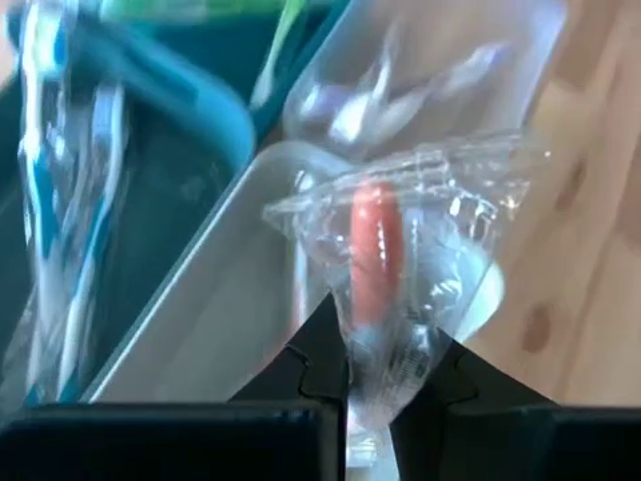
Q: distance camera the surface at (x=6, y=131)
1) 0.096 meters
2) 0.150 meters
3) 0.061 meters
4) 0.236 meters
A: 4)
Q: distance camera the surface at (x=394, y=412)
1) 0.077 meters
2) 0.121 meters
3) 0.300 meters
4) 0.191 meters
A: 1)
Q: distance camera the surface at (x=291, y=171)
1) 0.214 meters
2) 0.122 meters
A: 1)
